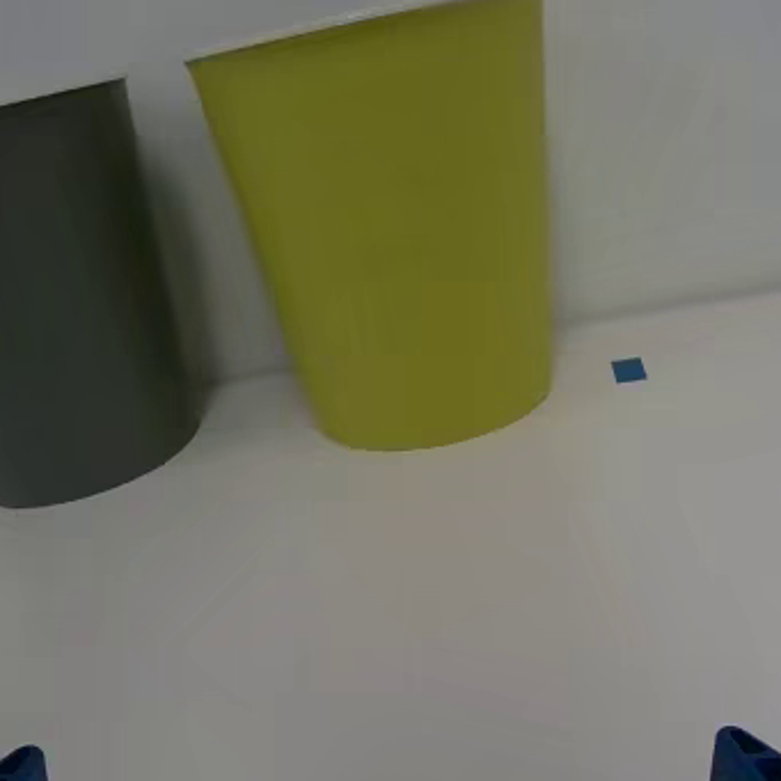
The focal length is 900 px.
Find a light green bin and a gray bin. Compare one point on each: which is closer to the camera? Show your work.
Light green bin: at (408, 230), depth ≈ 45.9 cm
Gray bin: at (28, 319), depth ≈ 50.9 cm
Depths: 45.9 < 50.9
Closer: light green bin
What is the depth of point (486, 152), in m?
0.447
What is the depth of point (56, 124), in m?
0.474
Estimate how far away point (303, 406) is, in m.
0.631
